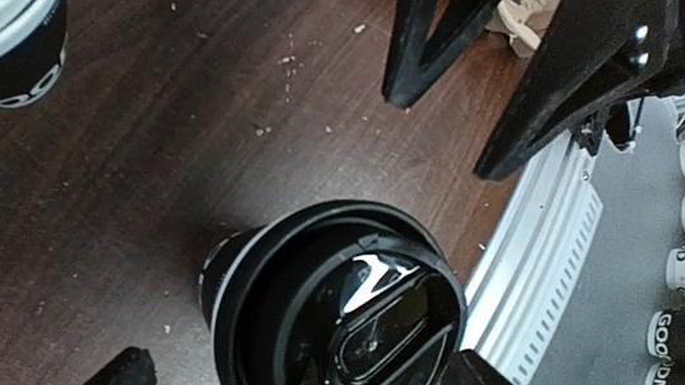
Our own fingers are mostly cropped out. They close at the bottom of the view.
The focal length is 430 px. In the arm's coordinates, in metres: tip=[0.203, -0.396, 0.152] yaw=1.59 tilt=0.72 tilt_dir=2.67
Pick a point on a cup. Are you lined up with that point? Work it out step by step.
Cup: pixel (334, 312)
Where the gripper would land if lowered vertically: (279, 360)
Gap right in the image ≈ 0.016 m
Gap up in the image ≈ 0.013 m
Image right, in the arm's axes = (cos(yaw), sin(yaw)) = (cos(1.59), sin(1.59)) = (-0.019, 1.000)
Image up, in the arm's axes = (-sin(yaw), cos(yaw)) = (-1.000, -0.019)
Move = gap right × image right + gap up × image up = 0.016 × (-0.019, 1.000) + 0.013 × (-1.000, -0.019) = (-0.013, 0.016) m
Goal = tip + move = (0.203, -0.396) + (-0.013, 0.016) = (0.190, -0.380) m
Distance to move = √((-0.013)² + 0.016²) = 0.021 m
Lined up (within 0.02 m)? 0.021 ≥ 0.02, so no
